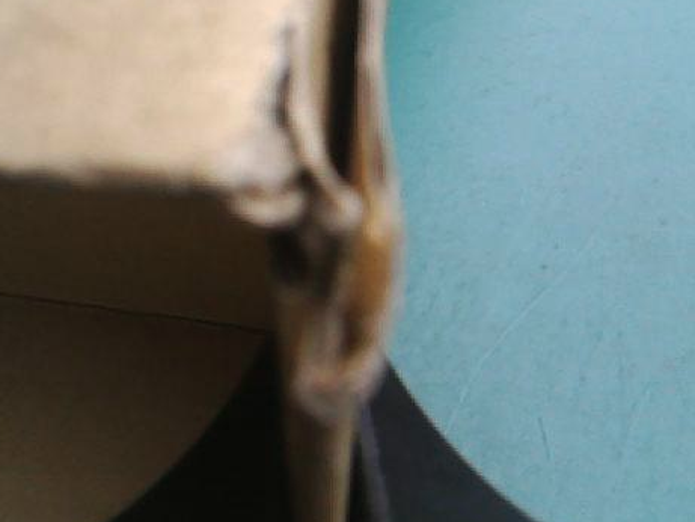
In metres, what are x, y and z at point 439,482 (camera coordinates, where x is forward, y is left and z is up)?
(0.081, -0.009, -0.023)

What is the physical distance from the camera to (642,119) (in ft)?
0.955

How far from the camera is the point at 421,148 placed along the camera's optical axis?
11.06 inches

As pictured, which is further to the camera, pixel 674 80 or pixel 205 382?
pixel 674 80

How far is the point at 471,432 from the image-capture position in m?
0.234

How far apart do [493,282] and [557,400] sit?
0.042 metres

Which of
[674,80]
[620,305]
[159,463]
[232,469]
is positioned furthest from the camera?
[674,80]

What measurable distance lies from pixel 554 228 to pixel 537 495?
0.297 ft

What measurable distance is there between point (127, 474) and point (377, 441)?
14.8 centimetres

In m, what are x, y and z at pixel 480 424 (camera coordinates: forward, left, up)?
(0.235, -0.040, -0.049)

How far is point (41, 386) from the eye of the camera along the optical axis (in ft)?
0.714

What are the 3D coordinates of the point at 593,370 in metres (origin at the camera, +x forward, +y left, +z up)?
(0.244, -0.077, -0.034)

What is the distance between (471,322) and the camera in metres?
0.250

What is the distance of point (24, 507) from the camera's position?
0.212 meters

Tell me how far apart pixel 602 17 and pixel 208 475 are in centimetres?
29.3

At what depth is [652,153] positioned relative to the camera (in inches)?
11.18

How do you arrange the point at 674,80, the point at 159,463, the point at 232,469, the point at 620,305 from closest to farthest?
the point at 232,469
the point at 159,463
the point at 620,305
the point at 674,80

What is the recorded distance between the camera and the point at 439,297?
0.831 ft

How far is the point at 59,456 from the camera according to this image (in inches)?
8.46

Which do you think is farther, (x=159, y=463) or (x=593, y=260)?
(x=593, y=260)

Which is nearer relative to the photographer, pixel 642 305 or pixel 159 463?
pixel 159 463

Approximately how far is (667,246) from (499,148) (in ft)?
0.218

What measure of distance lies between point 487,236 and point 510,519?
0.643 feet
